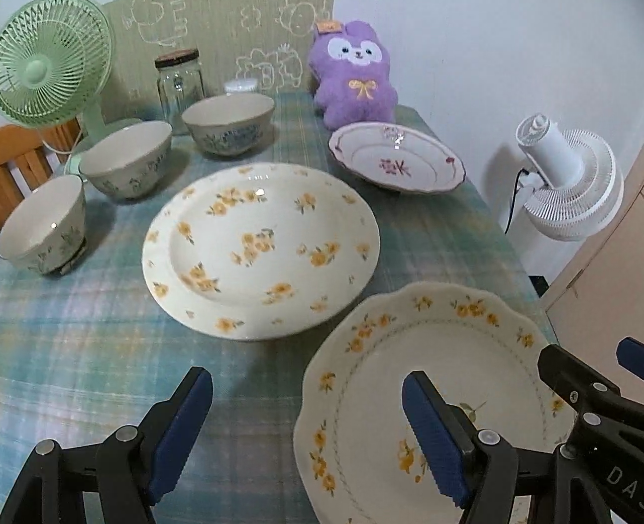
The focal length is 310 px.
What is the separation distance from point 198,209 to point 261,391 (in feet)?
0.603

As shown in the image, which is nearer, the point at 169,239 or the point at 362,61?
the point at 169,239

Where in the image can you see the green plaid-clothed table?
[51, 351]

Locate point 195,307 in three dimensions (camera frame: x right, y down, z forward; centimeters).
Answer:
(-8.9, 3.1, 20.3)

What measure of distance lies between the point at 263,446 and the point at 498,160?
81.9 centimetres

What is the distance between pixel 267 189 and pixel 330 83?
0.804ft

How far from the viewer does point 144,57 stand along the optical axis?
424mm

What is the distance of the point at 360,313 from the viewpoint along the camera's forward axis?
204 mm

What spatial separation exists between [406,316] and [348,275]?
5.2 cm

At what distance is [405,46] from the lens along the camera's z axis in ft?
1.561

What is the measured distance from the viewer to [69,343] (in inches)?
7.99

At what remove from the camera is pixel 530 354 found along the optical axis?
0.651 feet

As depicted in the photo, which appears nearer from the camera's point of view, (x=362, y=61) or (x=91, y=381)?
(x=91, y=381)

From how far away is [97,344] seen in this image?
207 mm

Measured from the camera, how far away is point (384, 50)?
1.414ft

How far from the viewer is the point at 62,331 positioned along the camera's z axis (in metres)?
0.209

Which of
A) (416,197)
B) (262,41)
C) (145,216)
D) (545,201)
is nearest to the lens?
(145,216)

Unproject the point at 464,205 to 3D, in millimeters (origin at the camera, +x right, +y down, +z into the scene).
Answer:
(178, -73, 354)
